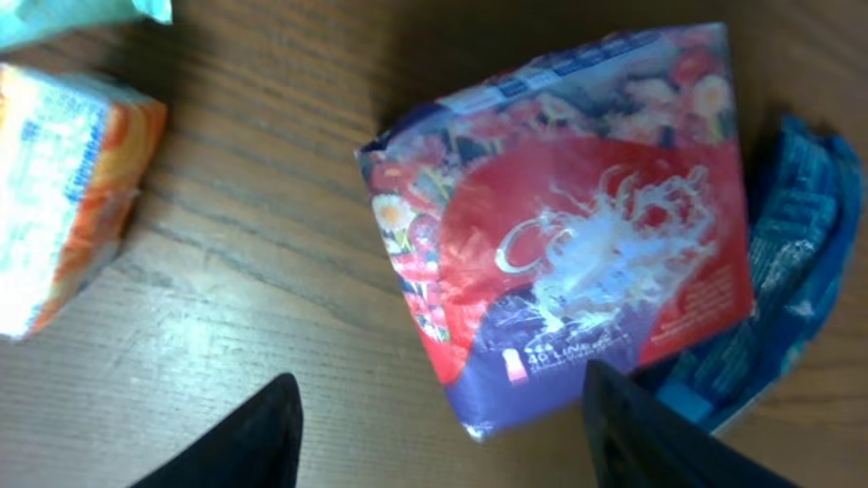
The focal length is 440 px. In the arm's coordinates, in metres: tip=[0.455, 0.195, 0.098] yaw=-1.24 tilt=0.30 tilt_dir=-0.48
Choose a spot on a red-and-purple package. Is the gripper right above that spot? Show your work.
Red-and-purple package: pixel (556, 189)
Where the gripper would land: (378, 270)
Error right in the picture ≈ 0.047 m
Error up in the picture ≈ 0.042 m
Picture right, in the arm's axes = (cos(yaw), sin(yaw)) = (cos(-1.24), sin(-1.24)) = (0.325, -0.946)
Picture up, in the arm's axes = (-sin(yaw), cos(yaw)) = (0.946, 0.325)
Move = error right × picture right + error up × picture up = 0.047 × (0.325, -0.946) + 0.042 × (0.946, 0.325) = (0.055, -0.031) m
Target = tip + move = (0.455, 0.195) + (0.055, -0.031) = (0.510, 0.164) m
Length of the move = √(0.055² + (-0.031)²) = 0.063 m
Lined up (within 0.02 m)? 0.063 ≥ 0.02, so no
